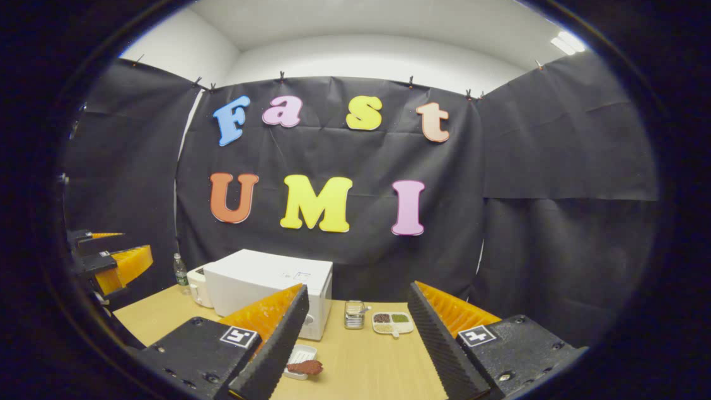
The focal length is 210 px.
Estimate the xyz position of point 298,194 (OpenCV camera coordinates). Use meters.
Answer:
(-0.298, -0.037, 1.023)

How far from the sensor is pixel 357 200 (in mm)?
1015

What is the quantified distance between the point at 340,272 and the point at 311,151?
0.73 metres

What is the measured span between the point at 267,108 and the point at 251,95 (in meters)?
0.18

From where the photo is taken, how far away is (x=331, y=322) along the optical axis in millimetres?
652

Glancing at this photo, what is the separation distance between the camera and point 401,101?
1016 millimetres

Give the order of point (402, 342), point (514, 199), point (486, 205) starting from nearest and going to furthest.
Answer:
point (402, 342) < point (514, 199) < point (486, 205)

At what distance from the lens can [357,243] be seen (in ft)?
3.23

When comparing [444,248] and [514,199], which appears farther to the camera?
[444,248]

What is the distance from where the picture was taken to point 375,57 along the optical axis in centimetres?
103.6

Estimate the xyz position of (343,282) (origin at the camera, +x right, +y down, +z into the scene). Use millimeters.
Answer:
(-60, 485, 965)

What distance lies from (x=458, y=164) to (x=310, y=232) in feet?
2.96

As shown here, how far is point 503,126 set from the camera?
0.78m

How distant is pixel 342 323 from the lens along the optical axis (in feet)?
2.13

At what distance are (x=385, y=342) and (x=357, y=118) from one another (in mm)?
1178

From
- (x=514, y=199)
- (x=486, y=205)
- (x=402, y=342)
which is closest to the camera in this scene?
(x=402, y=342)

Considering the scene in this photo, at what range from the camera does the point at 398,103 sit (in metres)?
1.01

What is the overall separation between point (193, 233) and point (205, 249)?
0.15 metres

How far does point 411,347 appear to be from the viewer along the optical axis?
0.48 metres

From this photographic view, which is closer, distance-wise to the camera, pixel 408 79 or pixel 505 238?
pixel 505 238

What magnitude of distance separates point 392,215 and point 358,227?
18.0 centimetres

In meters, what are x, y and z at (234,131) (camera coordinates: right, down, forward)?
(-0.707, -0.464, 0.954)

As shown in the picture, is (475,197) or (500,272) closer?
(500,272)
